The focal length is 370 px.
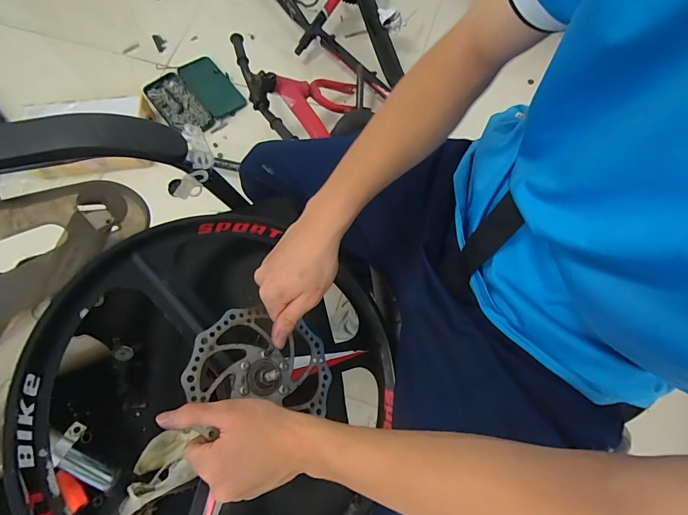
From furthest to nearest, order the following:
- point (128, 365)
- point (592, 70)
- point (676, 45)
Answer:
point (128, 365) → point (592, 70) → point (676, 45)

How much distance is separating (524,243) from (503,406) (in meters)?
0.191

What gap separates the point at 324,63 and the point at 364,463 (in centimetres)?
126.4

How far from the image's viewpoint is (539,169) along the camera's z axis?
336mm

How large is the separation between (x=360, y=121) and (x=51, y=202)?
2.632 ft

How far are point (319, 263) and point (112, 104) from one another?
3.517ft

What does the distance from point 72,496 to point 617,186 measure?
0.610 metres

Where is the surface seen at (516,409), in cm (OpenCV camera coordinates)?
(19.6, 17.3, 41.4)

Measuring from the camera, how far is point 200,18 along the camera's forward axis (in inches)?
50.53

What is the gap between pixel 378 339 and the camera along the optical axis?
52.7cm

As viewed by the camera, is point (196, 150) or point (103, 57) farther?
point (103, 57)

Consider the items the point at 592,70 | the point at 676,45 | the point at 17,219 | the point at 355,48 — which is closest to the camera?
the point at 676,45

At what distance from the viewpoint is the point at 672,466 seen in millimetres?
203

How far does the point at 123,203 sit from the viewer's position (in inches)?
18.57

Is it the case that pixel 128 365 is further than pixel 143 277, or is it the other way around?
pixel 128 365

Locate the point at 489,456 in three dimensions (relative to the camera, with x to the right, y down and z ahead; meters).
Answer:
(0.102, 0.140, 0.254)

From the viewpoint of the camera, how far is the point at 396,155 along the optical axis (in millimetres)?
353

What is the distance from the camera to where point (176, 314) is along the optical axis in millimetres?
406

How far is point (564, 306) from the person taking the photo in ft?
1.235

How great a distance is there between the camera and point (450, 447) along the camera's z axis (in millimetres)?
270

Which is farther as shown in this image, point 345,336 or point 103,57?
point 103,57

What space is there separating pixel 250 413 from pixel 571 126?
0.361 metres

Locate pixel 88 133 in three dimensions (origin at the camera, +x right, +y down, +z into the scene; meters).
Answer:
(-0.253, -0.123, 0.362)
